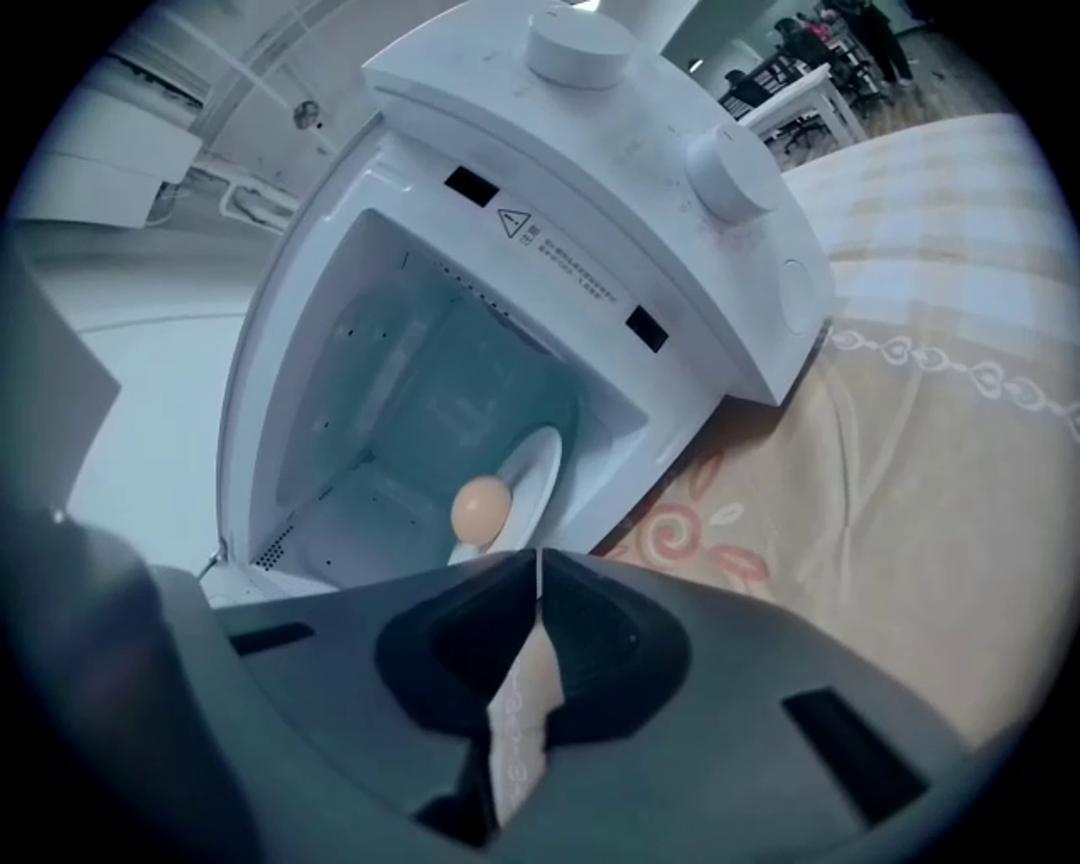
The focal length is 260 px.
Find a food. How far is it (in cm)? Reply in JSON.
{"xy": [481, 507], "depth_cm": 17.1}
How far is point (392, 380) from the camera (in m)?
0.32
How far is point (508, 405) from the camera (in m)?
0.34
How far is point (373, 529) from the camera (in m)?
0.27
